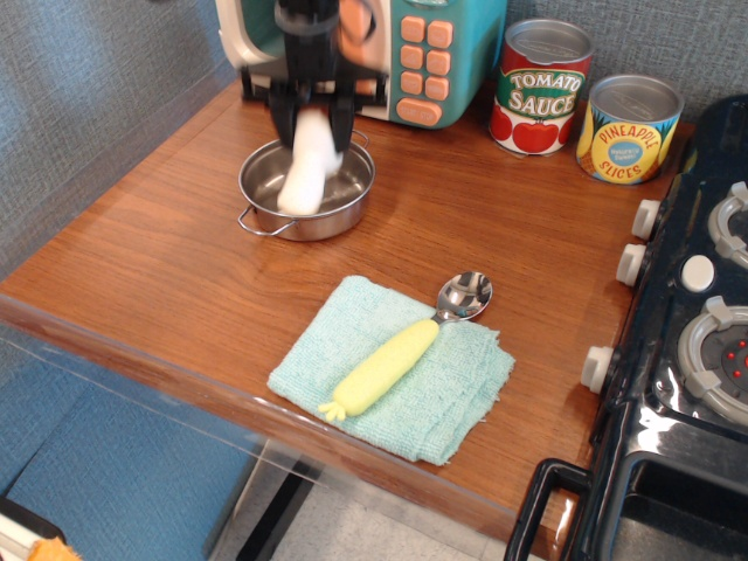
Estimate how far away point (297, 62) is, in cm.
45.7
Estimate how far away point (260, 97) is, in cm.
49.2
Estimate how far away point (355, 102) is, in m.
0.484
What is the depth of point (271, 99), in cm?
48.0
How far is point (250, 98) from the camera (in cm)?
49.3
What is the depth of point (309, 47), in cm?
44.6
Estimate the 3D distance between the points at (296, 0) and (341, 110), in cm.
8.2
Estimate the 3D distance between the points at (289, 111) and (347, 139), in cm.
4.5
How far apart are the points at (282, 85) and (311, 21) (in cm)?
6.3
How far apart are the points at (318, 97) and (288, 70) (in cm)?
3.1
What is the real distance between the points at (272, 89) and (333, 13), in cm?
7.4
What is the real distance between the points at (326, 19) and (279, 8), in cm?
2.9
